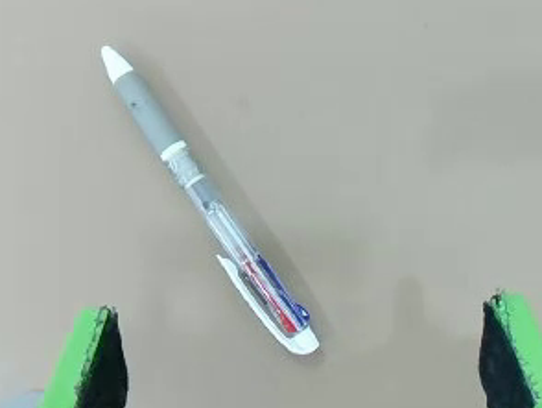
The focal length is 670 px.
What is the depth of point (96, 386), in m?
0.12
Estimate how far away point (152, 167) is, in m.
0.26
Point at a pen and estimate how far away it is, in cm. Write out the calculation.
Pixel: (246, 264)
Edges: (103, 61), (308, 352)
Size in the image = √((308 − 103)² + (352 − 61)²) = 356 px
Actual size ≈ 13.5 cm
Depth = focal length × actual size / size in the image = 670 × 13.5 / 356 = 25.4 cm
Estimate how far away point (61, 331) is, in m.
0.25
